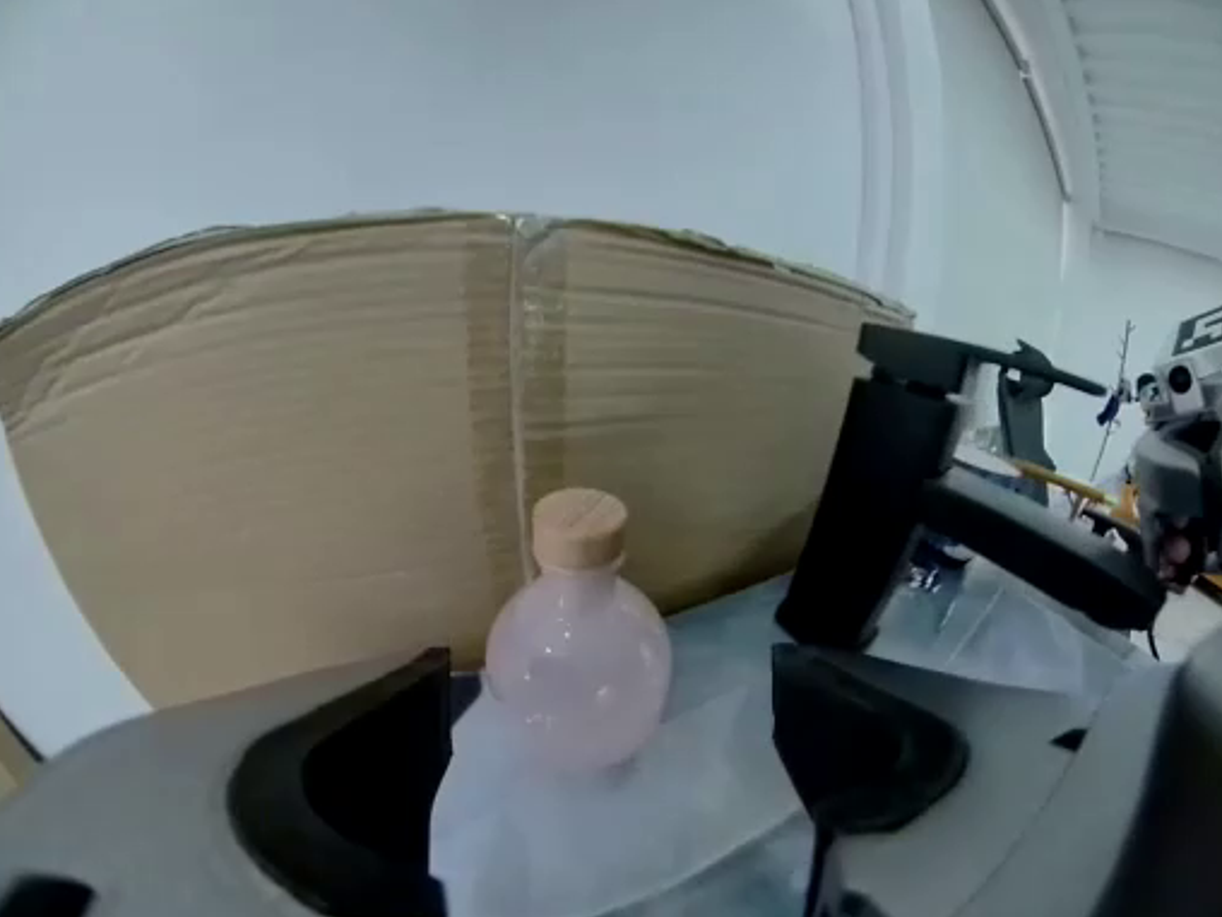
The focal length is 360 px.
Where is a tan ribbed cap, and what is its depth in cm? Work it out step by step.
Location: (580, 523)
Edges: (532, 529), (624, 529)
Apparent size = 624 - 532 = 92 px
Real size: about 2.8 cm
Depth = focal length * real size / apparent size = 360 * 2.8 / 92 = 11.0 cm
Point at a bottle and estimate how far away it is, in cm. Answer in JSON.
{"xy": [580, 643], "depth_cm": 10.9}
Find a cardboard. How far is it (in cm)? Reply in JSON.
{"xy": [287, 446], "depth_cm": 11.5}
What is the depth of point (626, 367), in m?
0.161
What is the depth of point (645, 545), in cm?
20.2
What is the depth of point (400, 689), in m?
0.067
